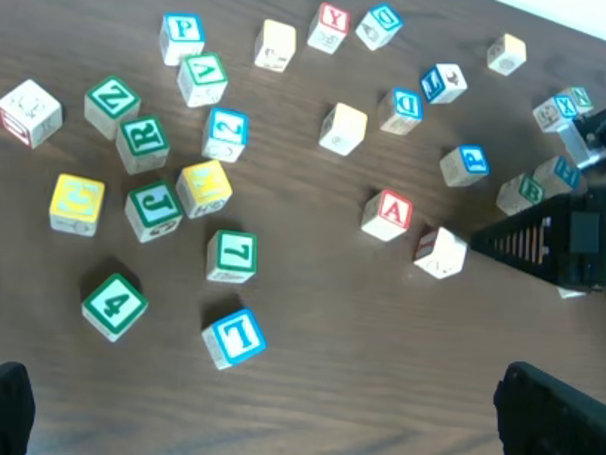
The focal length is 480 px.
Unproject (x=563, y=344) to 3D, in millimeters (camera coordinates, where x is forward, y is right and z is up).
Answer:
(484, 249, -112)

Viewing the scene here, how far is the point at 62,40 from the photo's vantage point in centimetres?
38.0

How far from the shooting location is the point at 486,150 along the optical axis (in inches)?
21.20

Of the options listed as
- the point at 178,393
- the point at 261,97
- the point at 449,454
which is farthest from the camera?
the point at 261,97

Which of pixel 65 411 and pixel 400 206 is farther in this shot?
pixel 400 206

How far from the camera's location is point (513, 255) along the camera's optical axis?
0.375m

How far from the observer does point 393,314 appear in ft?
1.366

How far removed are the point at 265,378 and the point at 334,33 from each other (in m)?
0.327

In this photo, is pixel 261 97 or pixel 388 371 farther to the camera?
pixel 261 97

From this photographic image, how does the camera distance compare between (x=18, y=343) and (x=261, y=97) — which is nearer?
(x=18, y=343)

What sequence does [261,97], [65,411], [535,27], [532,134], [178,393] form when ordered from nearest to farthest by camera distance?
[65,411] → [178,393] → [261,97] → [532,134] → [535,27]

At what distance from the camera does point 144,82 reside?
0.397 meters

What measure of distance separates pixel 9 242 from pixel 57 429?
0.127 m

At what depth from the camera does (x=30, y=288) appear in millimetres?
307

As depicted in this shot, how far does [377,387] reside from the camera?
0.387 m

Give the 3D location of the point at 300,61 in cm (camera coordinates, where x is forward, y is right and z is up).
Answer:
(47.6, -0.4, 16.4)

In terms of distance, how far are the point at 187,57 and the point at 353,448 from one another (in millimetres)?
332

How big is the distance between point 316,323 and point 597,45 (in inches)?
24.51

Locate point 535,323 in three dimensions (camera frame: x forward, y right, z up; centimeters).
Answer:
(47.8, 22.0, -9.2)

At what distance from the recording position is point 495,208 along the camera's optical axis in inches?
20.18

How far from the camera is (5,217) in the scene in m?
0.315

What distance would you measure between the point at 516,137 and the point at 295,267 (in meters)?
0.331

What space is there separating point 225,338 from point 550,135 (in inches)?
18.76
